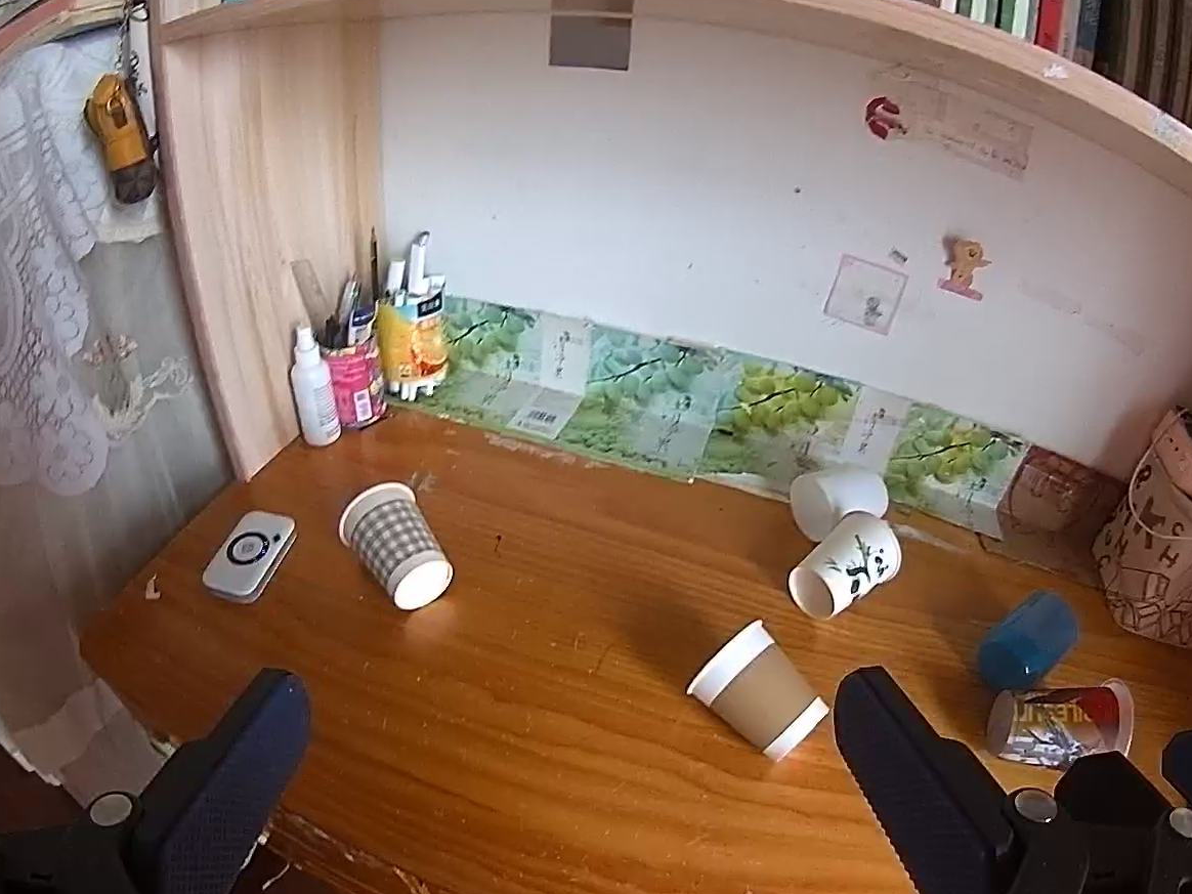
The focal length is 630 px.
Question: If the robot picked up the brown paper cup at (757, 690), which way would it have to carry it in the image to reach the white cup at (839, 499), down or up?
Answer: up

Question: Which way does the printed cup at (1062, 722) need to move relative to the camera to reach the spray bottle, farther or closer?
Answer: farther

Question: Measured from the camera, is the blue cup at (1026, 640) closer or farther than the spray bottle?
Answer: closer

